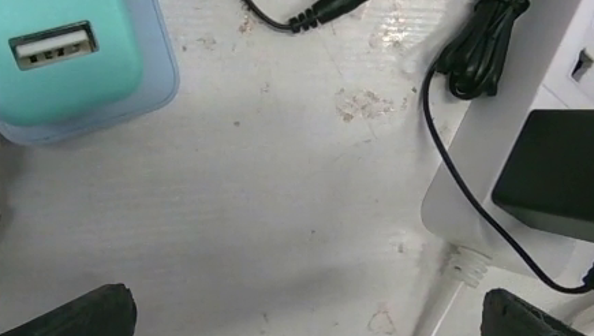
[INFO] camera-to-surface at (213, 142) distance: 184 millimeters
[INFO] depth at the surface at (227, 213): 188 millimeters
[INFO] camera-to-plug seen at (589, 170) distance: 162 millimeters
[INFO] depth at the surface at (150, 271): 179 millimeters
